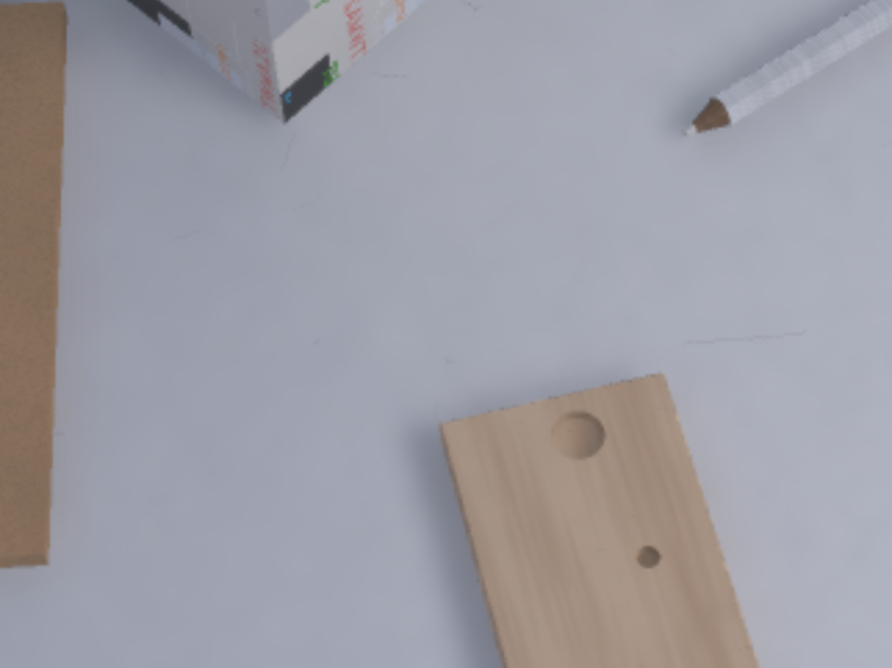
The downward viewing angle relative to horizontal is 61°.
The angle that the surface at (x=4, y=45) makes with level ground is 0°.
